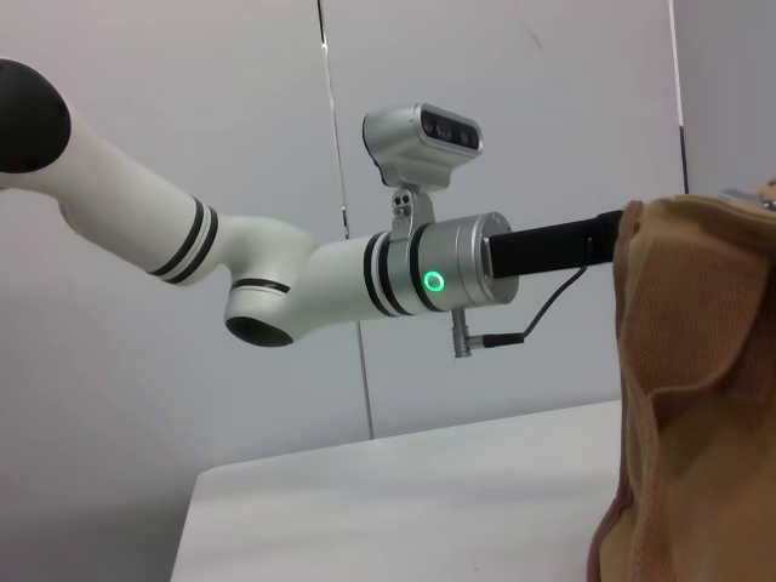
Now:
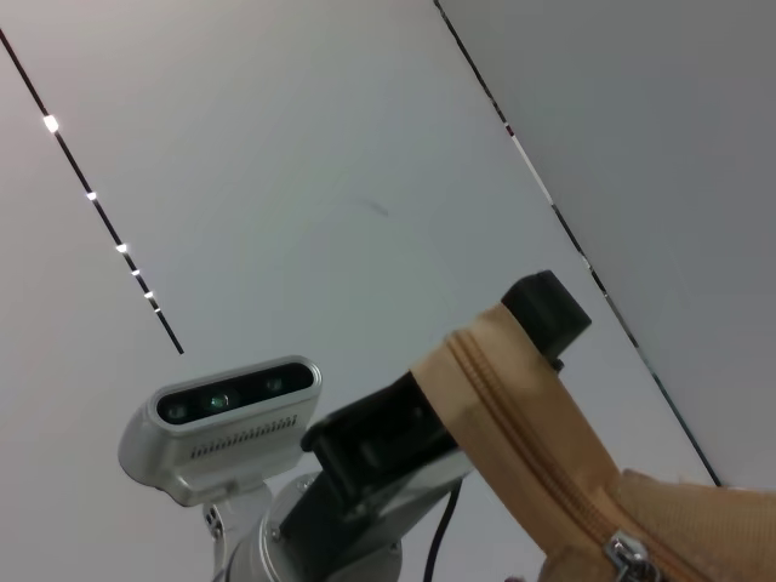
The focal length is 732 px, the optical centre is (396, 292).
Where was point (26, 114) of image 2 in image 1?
out of view
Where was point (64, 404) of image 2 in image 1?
[227, 86]
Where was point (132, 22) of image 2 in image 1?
out of view
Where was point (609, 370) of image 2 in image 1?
hidden
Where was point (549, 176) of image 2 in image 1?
[687, 77]
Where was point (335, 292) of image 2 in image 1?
[472, 95]
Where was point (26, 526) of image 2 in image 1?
[162, 169]
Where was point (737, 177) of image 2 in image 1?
out of view
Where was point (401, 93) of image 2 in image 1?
out of view
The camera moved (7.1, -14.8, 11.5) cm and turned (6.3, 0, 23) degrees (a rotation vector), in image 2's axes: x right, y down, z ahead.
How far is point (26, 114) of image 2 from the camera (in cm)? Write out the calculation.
Same point in image 1: out of view, so can't triangulate
Depth by eye ≈ 69.7 cm
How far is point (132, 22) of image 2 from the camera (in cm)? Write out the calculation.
Same point in image 1: out of view, so can't triangulate
Depth by eye ≈ 72.5 cm
